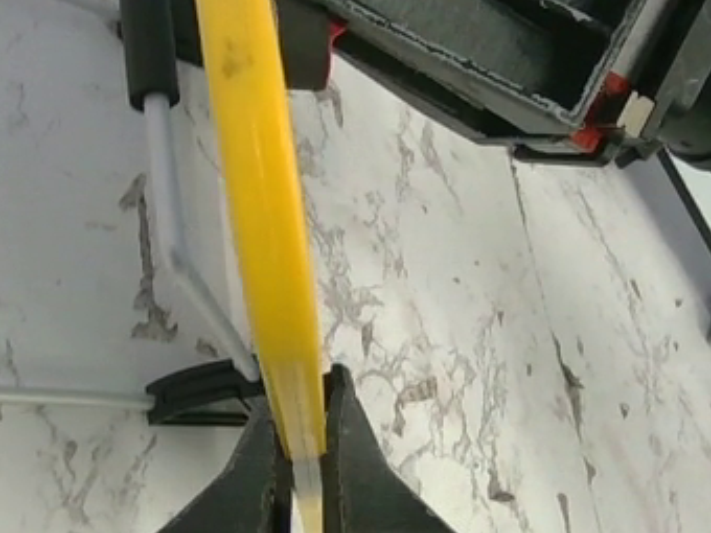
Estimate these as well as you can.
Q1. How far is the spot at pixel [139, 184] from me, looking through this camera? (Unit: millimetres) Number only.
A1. 287

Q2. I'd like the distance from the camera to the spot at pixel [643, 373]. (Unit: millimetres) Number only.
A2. 492

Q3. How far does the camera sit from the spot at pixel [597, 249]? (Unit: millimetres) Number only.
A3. 513

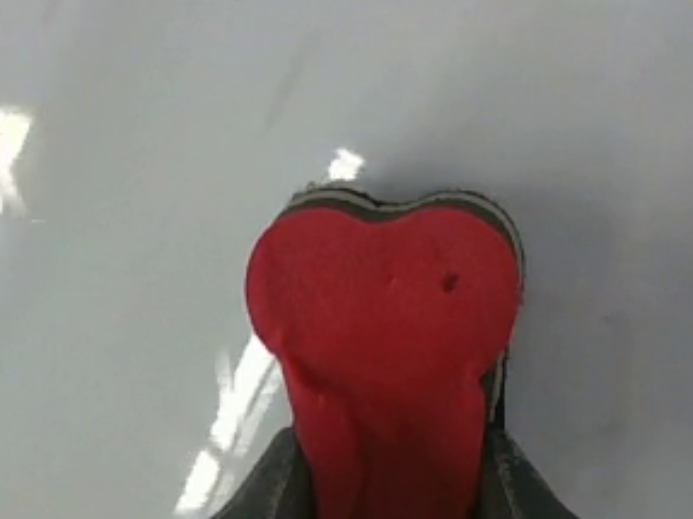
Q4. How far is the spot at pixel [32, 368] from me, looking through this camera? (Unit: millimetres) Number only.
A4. 189

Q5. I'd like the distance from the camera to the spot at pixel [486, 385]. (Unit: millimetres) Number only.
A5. 128

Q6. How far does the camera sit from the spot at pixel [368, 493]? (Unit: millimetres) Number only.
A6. 128

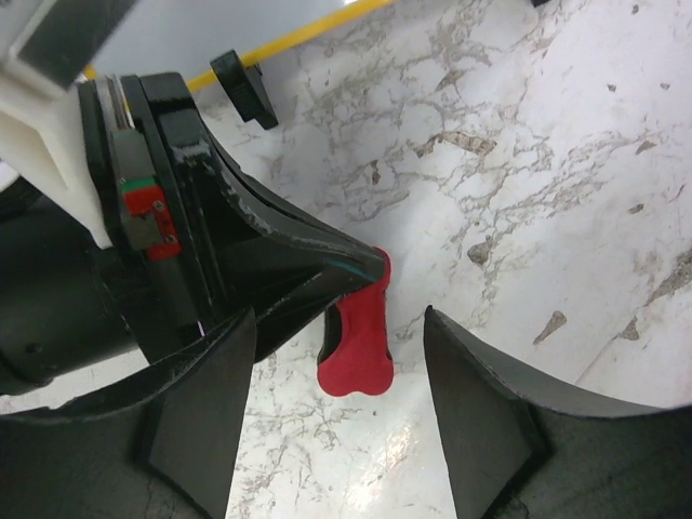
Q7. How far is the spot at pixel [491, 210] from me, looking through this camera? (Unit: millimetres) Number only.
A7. 214

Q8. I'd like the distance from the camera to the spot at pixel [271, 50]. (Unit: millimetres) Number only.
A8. 203

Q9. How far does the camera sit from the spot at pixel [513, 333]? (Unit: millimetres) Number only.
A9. 214

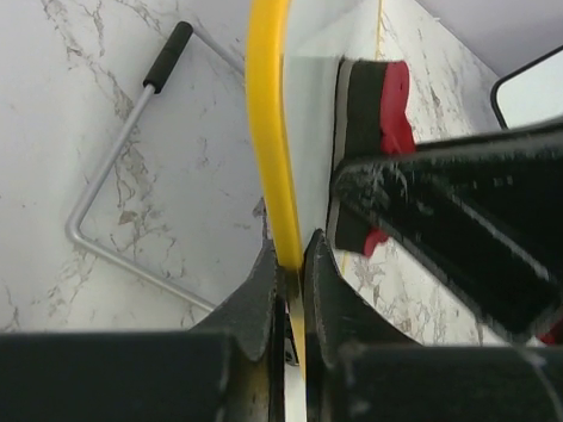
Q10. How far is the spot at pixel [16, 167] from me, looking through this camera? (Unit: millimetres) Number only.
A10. 196

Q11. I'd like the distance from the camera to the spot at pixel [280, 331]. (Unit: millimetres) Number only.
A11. 78

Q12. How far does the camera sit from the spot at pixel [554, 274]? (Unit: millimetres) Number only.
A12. 134

